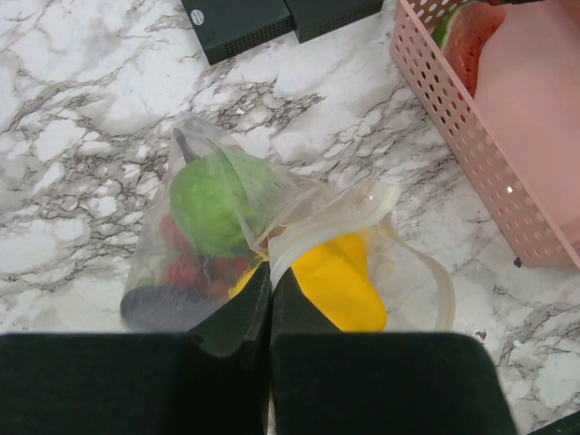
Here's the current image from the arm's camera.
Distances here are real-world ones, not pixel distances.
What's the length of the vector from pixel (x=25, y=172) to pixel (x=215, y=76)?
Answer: 23.0 cm.
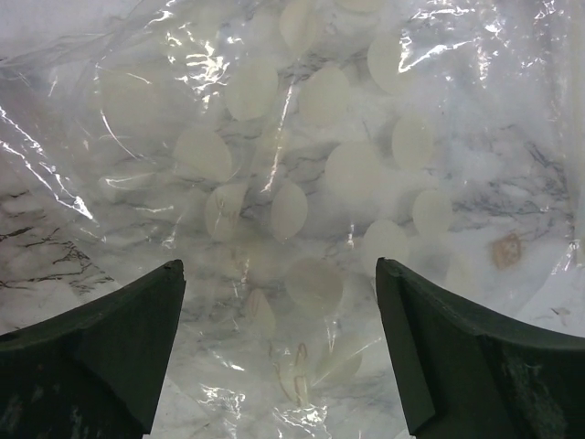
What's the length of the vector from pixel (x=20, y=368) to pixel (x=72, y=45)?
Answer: 16.5 cm.
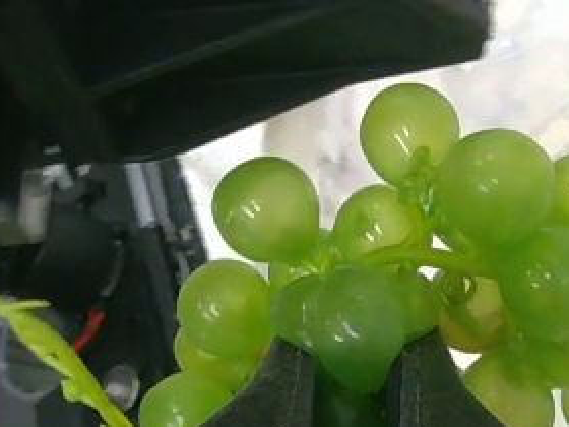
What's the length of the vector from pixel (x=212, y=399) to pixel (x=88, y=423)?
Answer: 36.3 cm.
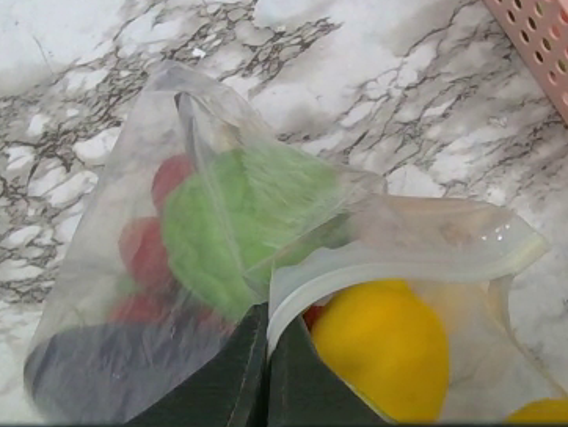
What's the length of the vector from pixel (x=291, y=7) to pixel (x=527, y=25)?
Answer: 14.7 cm.
